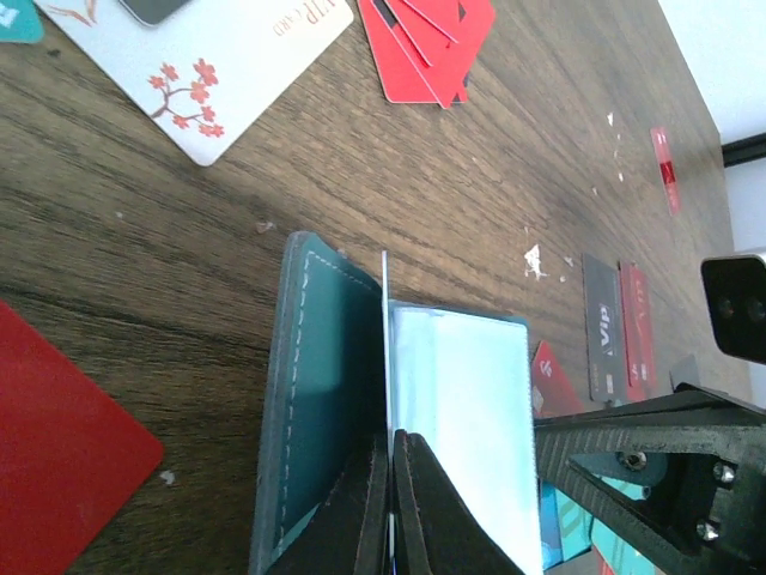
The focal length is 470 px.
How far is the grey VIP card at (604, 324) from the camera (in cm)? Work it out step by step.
True size ≈ 8.5 cm
Endpoints: (601, 262), (609, 400)
Size in pixels = √((609 - 601)² + (400 - 262)²) = 138 px
Depth = focal length × true size / size in pixels = 470 × 8.5 / 138 = 28.9 cm
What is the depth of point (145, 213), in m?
0.101
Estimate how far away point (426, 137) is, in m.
0.179
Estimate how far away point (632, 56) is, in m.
0.428
